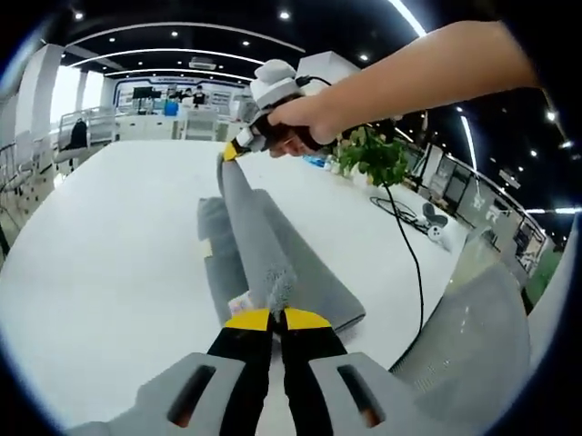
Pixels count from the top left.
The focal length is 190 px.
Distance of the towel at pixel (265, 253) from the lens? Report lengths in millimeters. 144mm
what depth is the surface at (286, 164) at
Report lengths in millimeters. 885mm
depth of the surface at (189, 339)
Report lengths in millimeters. 151mm
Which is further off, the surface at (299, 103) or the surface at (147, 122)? the surface at (147, 122)
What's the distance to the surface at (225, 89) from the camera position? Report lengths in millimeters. 5092mm
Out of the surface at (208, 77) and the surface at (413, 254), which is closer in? the surface at (413, 254)
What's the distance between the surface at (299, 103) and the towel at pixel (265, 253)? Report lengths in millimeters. 197mm
